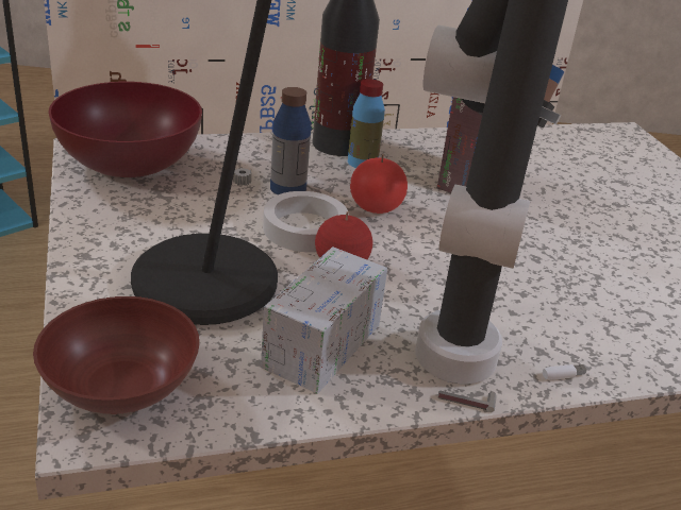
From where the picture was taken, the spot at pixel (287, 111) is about 98.4 cm away.
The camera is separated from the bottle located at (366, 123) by 108.3 cm.
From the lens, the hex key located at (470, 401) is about 74.2 cm away.
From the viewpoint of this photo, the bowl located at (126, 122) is 111.9 cm away.
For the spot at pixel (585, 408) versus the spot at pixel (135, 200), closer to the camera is the spot at pixel (585, 408).
